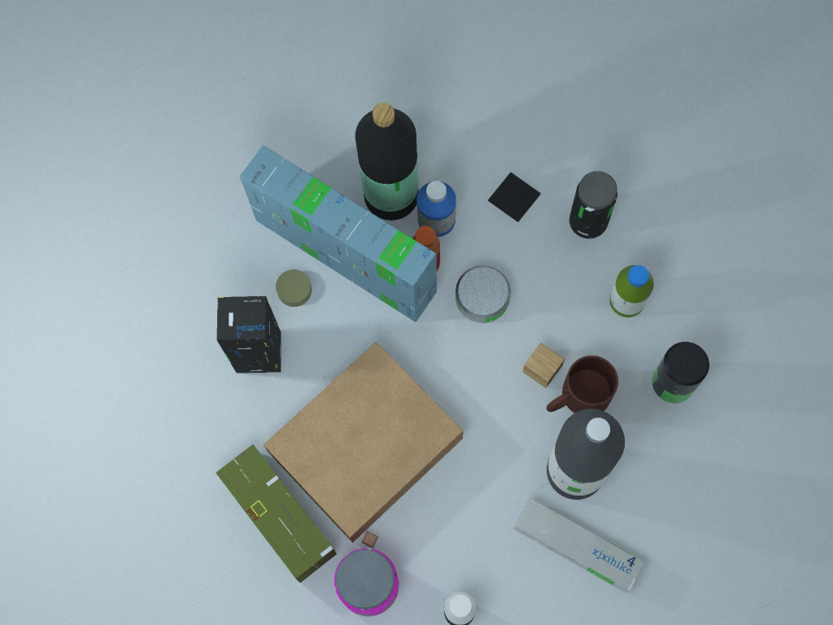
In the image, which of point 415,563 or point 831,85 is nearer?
point 415,563

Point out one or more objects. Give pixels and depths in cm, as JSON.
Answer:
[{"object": "box", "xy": [364, 441], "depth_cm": 201.5}]

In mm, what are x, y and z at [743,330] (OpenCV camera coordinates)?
(505, 28, 2118)

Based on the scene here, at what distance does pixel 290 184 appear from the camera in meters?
2.00

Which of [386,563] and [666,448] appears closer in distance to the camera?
[386,563]

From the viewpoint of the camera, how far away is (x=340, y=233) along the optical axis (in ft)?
6.48

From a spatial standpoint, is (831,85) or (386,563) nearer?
(386,563)

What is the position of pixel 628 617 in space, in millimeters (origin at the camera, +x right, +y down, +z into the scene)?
(309, 444, 1999)

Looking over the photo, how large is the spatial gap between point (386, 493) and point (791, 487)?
607 mm

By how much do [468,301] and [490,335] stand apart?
6.6cm

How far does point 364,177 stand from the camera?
2.05 m

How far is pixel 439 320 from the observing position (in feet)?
6.99

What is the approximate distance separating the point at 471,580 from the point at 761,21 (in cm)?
103.3

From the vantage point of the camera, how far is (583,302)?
2135mm

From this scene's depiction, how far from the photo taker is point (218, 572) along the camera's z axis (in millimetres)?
2028

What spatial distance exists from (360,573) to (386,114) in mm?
640

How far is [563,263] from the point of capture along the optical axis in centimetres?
215.4

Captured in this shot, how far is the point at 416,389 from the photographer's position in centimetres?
203.6
